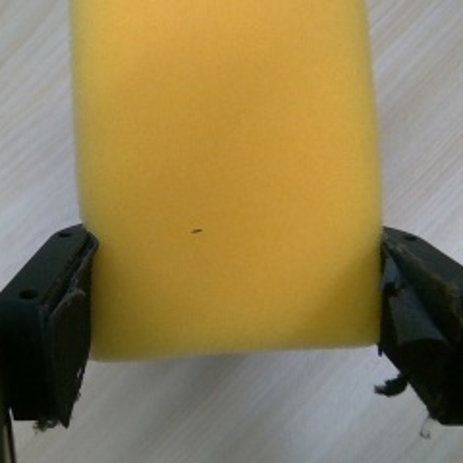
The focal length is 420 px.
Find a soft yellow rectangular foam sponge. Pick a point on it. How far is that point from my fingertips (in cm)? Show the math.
Where the fingertips would meet: pixel (230, 259), depth ≈ 11.4 cm
Soft yellow rectangular foam sponge: pixel (226, 124), depth ≈ 9.2 cm
Forward = object depth - fingertip depth = 9.2 - 11.4 = -2.2 cm
Right of the fingertips ≈ -0.3 cm
Down from the fingertips ≈ -3.1 cm
Distance = √(forward² + right² + down²) = √((-2.2)² + (-0.3)² + (-3.1)²) = 3.8 cm
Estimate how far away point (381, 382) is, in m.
0.176
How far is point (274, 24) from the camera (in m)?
0.092
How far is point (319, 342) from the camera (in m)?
0.091
